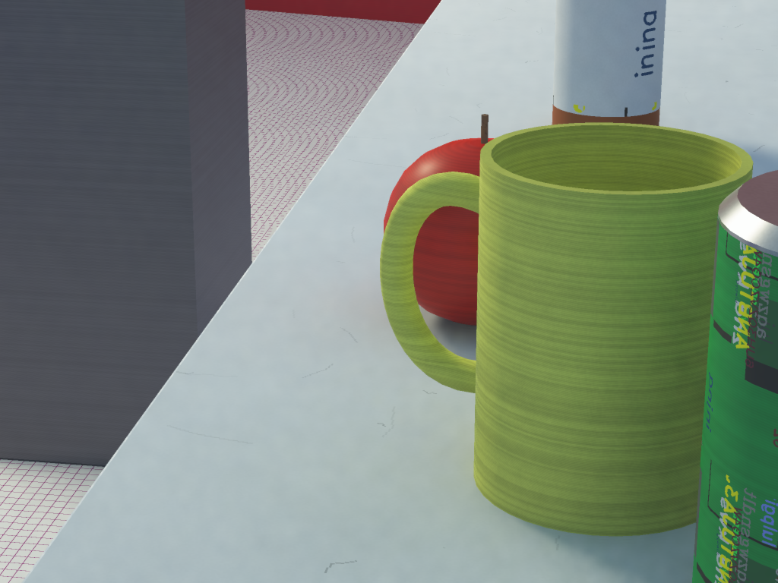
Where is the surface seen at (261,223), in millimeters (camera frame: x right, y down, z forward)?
(-209, -111, 2834)

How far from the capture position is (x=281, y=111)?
3.546 meters

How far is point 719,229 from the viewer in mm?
387

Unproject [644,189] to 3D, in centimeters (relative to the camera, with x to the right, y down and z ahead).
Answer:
(7.5, -3.0, 50.7)

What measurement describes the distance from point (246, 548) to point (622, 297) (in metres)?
0.121

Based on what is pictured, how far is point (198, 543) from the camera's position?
466 mm

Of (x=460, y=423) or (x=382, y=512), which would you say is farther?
(x=460, y=423)

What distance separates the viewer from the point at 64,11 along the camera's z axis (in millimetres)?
1791

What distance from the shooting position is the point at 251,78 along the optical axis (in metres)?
3.834

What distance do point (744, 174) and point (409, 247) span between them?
0.348 ft

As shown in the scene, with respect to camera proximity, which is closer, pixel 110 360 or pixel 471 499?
pixel 471 499

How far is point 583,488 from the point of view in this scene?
1.530ft

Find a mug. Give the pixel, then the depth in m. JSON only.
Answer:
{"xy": [580, 317], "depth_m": 0.450}

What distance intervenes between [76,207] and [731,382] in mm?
1538

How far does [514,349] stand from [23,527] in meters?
1.447

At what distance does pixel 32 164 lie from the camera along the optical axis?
6.083 feet

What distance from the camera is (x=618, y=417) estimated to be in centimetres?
45.8

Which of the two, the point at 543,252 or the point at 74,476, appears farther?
the point at 74,476
